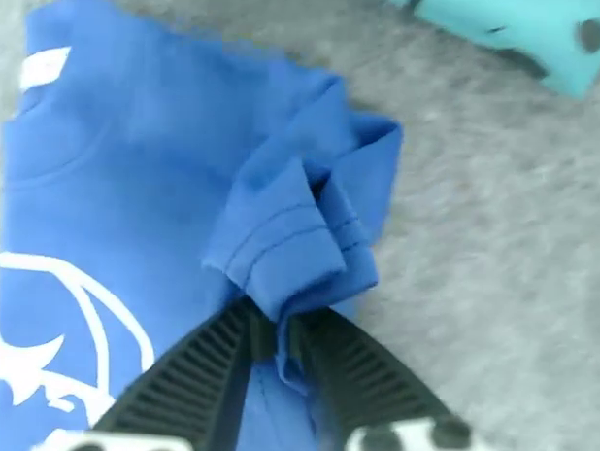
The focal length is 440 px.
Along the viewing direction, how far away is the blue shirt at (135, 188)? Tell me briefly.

The blue shirt at (135, 188) sits about 6 inches away.

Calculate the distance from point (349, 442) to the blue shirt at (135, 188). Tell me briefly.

My estimate is 5 inches.

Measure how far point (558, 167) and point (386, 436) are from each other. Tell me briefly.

Best guess: 5 inches.

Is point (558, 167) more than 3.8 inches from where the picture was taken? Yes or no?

yes

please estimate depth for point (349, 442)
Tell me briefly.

That's 3 inches.

